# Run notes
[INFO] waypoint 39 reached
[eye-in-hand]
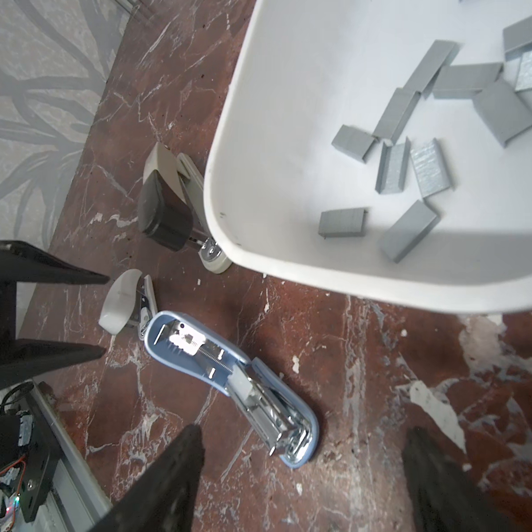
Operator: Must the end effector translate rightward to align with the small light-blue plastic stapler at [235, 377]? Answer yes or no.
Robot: no
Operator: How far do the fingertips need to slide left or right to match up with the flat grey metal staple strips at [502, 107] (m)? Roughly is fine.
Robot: right: 0.09 meters
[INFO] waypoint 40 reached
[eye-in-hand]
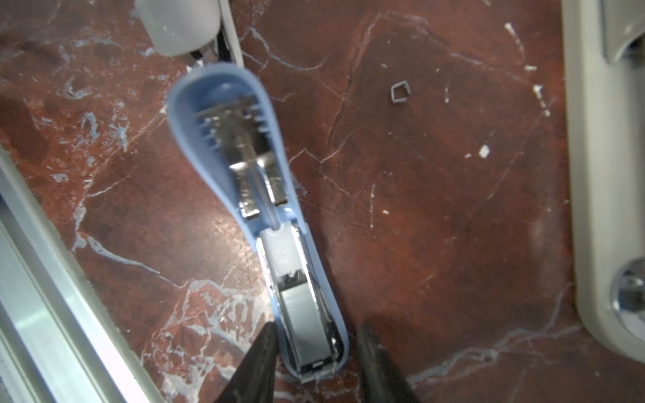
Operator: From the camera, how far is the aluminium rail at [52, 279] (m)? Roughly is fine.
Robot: 0.12 meters
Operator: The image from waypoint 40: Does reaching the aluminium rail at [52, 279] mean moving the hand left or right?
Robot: left
